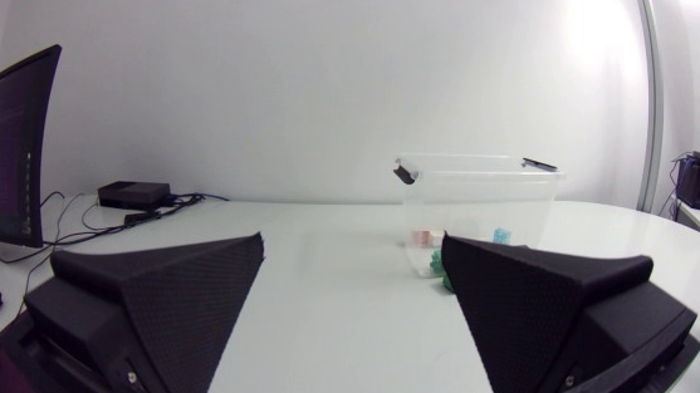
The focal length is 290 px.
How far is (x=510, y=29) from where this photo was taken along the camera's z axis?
0.670 metres

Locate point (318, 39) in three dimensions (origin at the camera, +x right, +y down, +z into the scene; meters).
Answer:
(-0.086, -0.421, 0.682)

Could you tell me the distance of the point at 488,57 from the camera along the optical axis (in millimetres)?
700

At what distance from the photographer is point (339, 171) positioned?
2.608 feet

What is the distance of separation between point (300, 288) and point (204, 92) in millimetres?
639

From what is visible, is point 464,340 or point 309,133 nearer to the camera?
point 464,340

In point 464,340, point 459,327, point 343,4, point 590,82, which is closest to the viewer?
point 464,340

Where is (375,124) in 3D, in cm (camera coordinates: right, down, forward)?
(6.9, -19.5, 75.8)

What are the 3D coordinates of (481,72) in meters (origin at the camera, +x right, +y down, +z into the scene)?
(0.390, -0.358, 0.715)

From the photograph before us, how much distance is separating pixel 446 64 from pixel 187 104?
771 millimetres

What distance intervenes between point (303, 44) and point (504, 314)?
2.563ft

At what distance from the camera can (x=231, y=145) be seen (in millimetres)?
765

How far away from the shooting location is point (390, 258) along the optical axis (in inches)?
19.96

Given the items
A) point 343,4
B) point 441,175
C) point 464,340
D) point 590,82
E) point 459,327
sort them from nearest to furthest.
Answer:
1. point 464,340
2. point 459,327
3. point 441,175
4. point 343,4
5. point 590,82

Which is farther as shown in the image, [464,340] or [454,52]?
[454,52]

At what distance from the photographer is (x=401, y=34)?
681 mm

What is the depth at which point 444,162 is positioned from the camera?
0.543 m

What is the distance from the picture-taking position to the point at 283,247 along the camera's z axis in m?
0.538

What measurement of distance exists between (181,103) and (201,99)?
75 millimetres

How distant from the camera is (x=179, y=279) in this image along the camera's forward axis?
0.056 m

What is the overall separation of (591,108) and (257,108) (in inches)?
46.18

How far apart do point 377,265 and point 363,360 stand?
0.723ft
